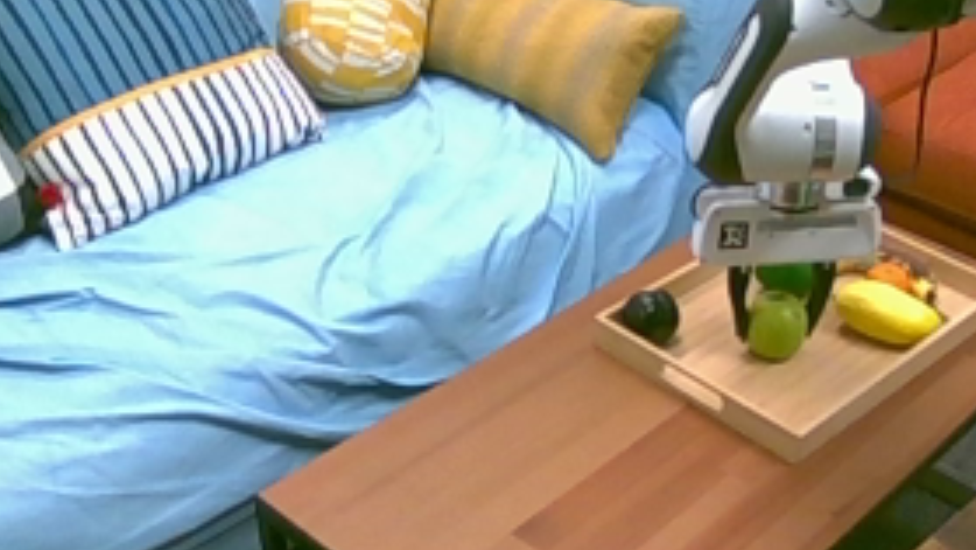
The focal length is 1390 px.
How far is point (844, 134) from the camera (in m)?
1.287
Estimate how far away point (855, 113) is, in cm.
128.8
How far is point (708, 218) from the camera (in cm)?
144.1
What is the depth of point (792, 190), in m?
1.410
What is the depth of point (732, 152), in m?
1.276
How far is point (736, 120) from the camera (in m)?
1.247
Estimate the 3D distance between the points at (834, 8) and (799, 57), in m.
0.058
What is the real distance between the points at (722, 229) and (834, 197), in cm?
11.8
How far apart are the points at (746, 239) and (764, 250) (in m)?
0.024
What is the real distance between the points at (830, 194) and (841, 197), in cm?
1.5
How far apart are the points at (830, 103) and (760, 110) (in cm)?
9.6
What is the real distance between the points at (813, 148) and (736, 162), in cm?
7.3
